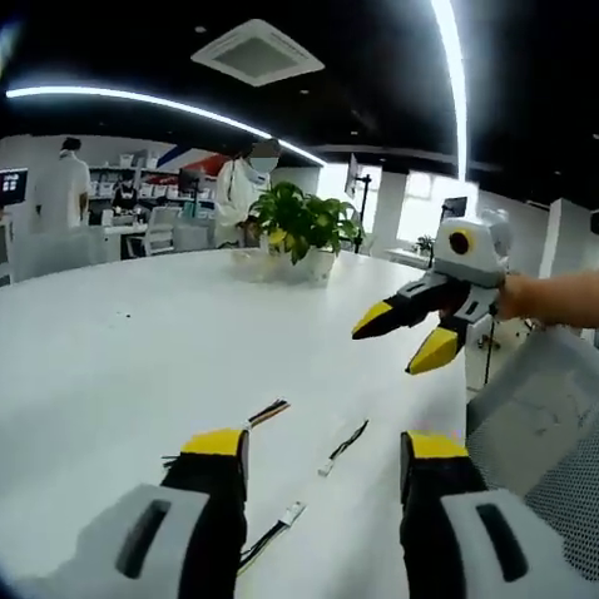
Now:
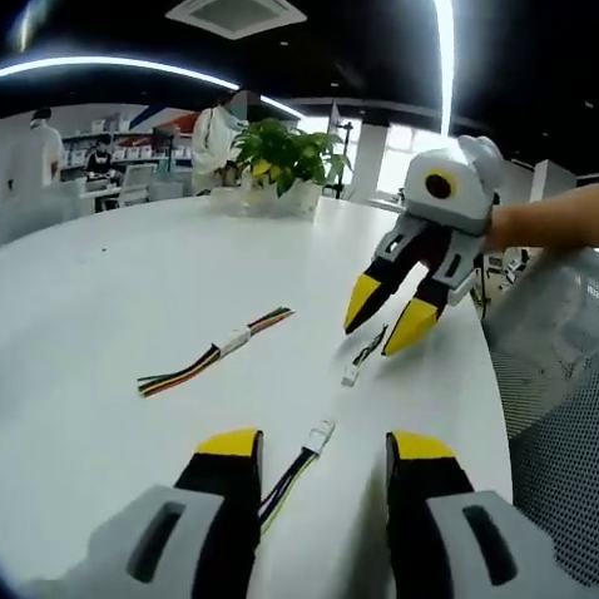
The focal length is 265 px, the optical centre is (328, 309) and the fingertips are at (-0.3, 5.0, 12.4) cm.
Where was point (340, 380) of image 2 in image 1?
[317, 470]
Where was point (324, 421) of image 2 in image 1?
[297, 502]
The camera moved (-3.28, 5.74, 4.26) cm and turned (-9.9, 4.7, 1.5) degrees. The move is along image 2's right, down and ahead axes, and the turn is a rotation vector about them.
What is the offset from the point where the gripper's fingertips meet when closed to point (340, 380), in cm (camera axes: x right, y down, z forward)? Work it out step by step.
In image 1: (317, 470)
Lens distortion: significant, but it mostly cancels in the depth
Without the rotation = (317, 470) rotated by (9.9, -4.7, -1.5) degrees = (300, 414)
Disparity in x = 300 - 340 = -40 px
Pixels from centre = 300 - 328 = -28 px
Depth = (focal length * move right - pixels from centre * move ahead) / disparity = (265 * (-3.28) - (-28) * 4.26) / (-40) = (-869.2 - (-119.28)) / (-40) = -749.92 / (-40) = 18.7 cm
Right of the camera ~ 0.9 cm
Down from the camera ~ 5.2 cm
From the fingertips = (right, down, depth) - fingertips = (0.9, 5.2, 18.7) - (-0.3, 5.0, 12.4) = (1.2, 0.2, 6.3) cm
Between the fingers? no
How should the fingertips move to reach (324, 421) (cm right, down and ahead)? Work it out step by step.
In image 1: (297, 502)
Lens distortion: too large to triangulate
Depth ~ 14.8 cm
Right of the camera ~ -0.3 cm
Down from the camera ~ 6.7 cm
From the fingertips = (right, down, depth) - fingertips = (-0.3, 6.7, 14.8) - (-0.3, 5.0, 12.4) = (0.0, 1.7, 2.4) cm
Between the fingers? no
